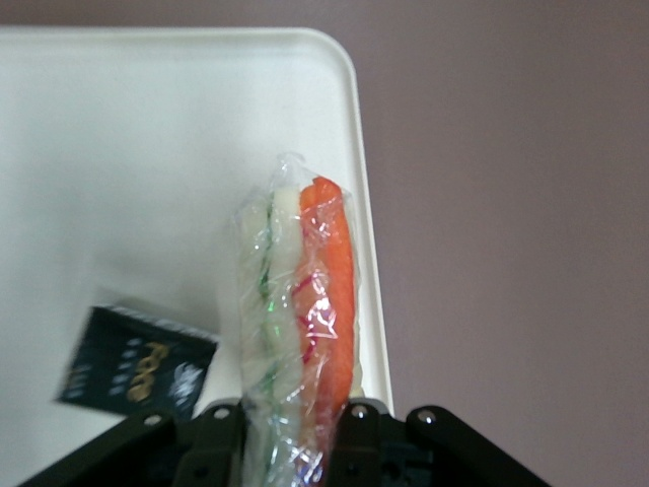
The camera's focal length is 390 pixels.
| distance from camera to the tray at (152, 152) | 24.8 centimetres. |
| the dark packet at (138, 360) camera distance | 21.6 centimetres. |
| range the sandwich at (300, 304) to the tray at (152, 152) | 17.5 centimetres. |
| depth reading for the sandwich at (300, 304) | 13.1 centimetres. |
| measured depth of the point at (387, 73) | 28.2 centimetres. |
